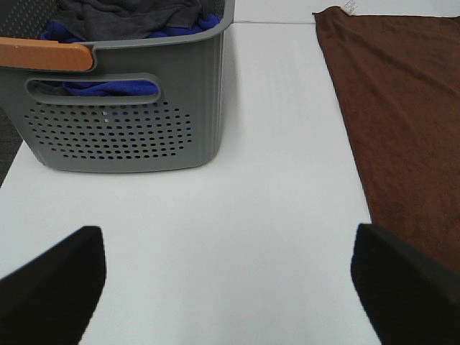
The gripper needs to line up with the grey basket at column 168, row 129; what side-to-side move does that take?
Answer:
6.2 cm to the left.
How far forward, along the gripper's axis, is the grey basket from the tips of the jaws?
Answer:
~27.1 cm.
